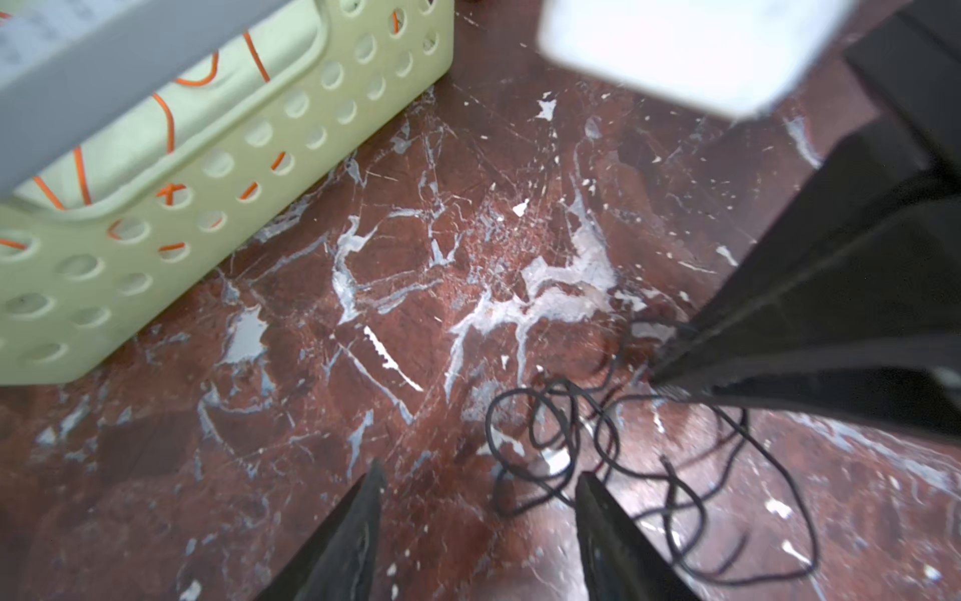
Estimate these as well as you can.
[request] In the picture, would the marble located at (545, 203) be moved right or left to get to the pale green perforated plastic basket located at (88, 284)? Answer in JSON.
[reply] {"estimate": "left"}
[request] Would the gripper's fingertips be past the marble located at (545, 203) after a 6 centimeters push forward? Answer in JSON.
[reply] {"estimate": false}
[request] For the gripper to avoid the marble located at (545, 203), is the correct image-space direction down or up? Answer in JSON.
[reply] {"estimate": "down"}
